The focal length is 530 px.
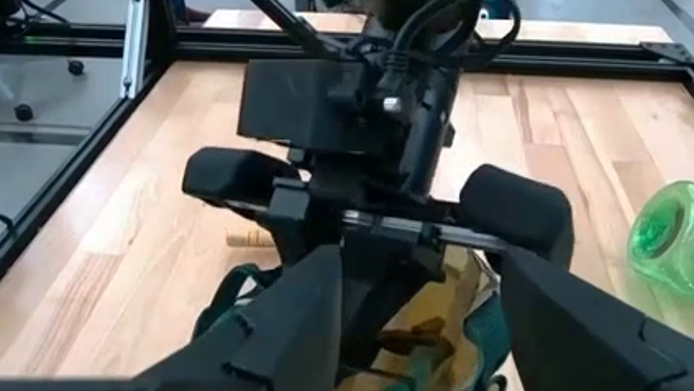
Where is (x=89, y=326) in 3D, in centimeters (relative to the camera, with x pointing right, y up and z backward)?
(-19.6, -10.0, -42.1)

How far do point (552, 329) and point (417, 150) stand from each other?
14.9cm

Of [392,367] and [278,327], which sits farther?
[392,367]

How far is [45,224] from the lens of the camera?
20.09 inches

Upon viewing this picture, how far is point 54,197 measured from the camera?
0.531m

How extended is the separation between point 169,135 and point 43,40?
31.7cm

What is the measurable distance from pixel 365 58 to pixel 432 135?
0.050 meters

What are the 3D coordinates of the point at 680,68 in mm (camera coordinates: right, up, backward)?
(446, 170, -678)

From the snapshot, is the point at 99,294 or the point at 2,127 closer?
the point at 99,294

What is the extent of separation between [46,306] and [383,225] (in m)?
0.343

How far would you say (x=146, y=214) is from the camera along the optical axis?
0.517 meters

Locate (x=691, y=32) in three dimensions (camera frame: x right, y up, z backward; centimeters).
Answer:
(188.2, 89.1, -275.4)

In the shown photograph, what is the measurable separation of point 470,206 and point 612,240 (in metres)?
0.326

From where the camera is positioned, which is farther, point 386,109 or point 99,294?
point 99,294

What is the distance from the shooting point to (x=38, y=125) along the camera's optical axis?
2.091 m

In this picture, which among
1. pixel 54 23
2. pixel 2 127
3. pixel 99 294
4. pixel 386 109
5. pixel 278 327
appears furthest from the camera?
pixel 2 127

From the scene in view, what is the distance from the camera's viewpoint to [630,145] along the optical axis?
1.906 feet

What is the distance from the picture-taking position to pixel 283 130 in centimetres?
21.0

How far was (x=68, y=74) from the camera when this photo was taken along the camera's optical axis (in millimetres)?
2390

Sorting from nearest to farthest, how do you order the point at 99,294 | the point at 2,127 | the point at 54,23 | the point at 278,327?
the point at 278,327
the point at 99,294
the point at 54,23
the point at 2,127

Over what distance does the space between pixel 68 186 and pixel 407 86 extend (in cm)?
46.5

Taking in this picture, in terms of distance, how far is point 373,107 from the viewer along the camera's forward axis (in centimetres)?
19.8

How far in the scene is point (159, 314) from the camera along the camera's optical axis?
1.403ft
